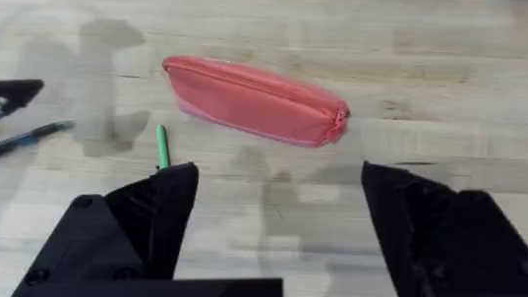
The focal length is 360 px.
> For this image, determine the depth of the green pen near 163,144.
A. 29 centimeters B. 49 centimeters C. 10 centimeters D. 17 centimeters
B. 49 centimeters
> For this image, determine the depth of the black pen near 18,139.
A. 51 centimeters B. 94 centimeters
A. 51 centimeters
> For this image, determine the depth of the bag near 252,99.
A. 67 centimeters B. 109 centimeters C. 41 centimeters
C. 41 centimeters
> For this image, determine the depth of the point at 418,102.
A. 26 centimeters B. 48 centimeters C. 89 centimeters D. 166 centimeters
B. 48 centimeters
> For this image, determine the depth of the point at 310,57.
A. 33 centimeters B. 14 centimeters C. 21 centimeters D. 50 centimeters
D. 50 centimeters
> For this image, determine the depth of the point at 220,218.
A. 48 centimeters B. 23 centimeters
A. 48 centimeters
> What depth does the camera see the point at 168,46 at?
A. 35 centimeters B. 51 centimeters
B. 51 centimeters
